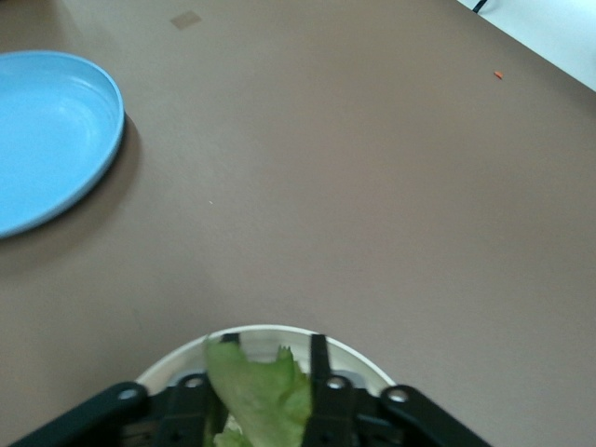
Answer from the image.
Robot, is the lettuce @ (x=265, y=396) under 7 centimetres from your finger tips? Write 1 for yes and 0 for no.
1
